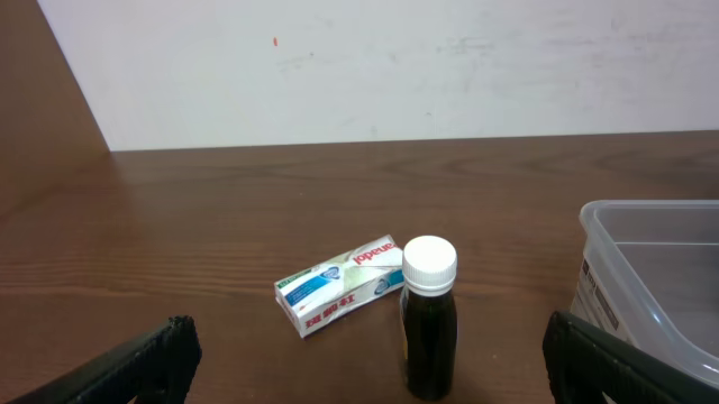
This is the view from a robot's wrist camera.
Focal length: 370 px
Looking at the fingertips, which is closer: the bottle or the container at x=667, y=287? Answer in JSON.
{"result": "bottle"}
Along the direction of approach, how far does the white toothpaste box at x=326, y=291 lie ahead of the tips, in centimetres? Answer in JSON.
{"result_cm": 15.9}
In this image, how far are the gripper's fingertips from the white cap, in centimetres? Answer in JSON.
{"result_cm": 11.0}
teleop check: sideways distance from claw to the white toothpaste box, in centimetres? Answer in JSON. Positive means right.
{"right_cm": -2.8}
